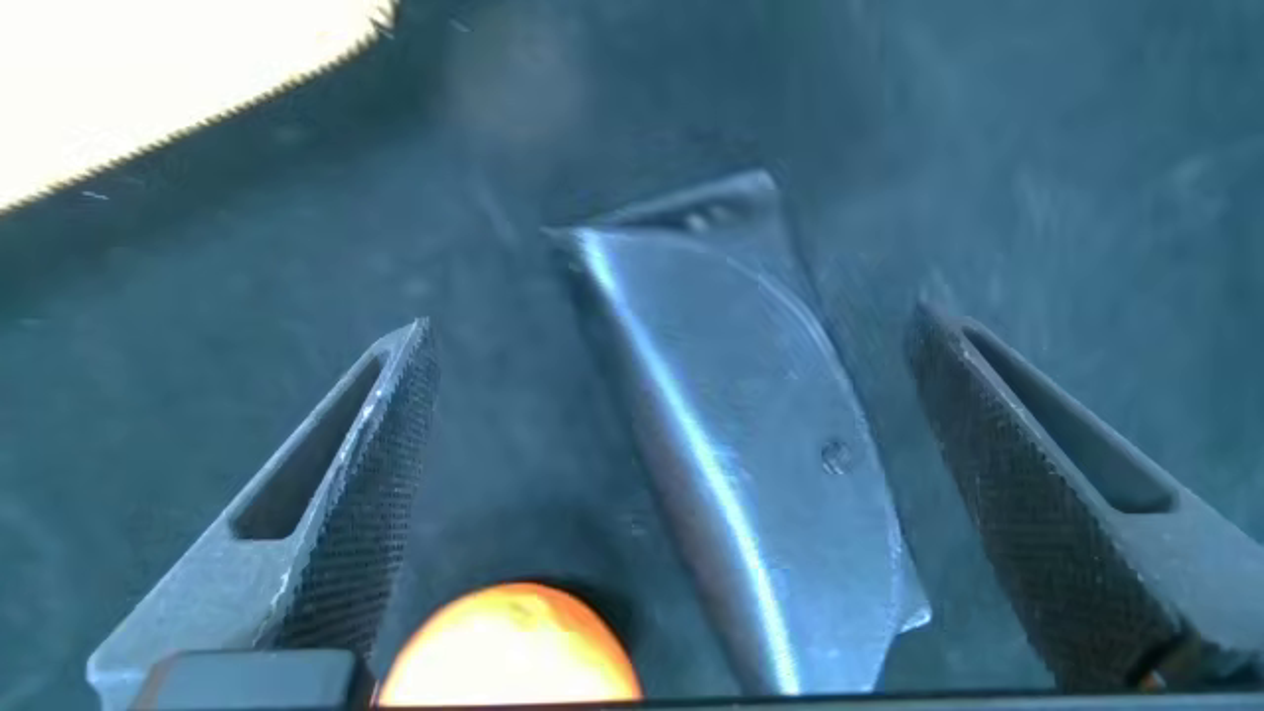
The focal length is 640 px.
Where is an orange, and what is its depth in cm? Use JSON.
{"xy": [516, 648], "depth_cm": 16.6}
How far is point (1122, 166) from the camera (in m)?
0.21
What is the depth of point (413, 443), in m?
0.10
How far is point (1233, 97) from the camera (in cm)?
21.0
